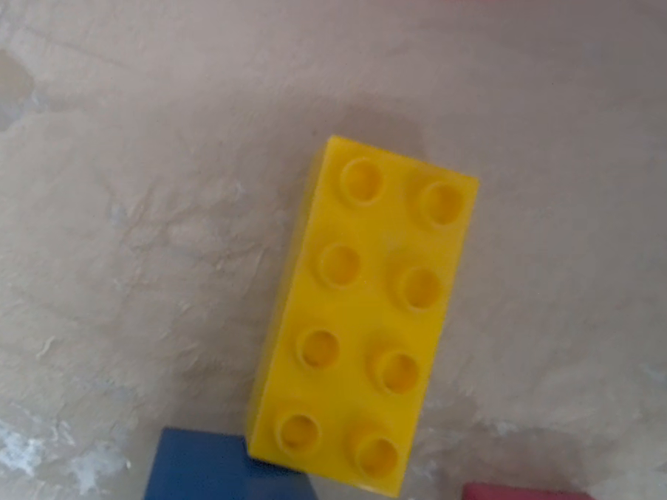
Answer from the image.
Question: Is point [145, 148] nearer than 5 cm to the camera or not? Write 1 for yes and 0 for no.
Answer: 0

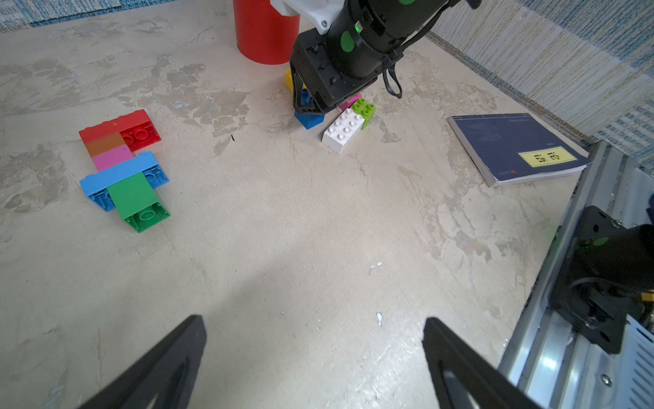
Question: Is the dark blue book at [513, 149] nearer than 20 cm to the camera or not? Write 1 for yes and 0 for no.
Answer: 0

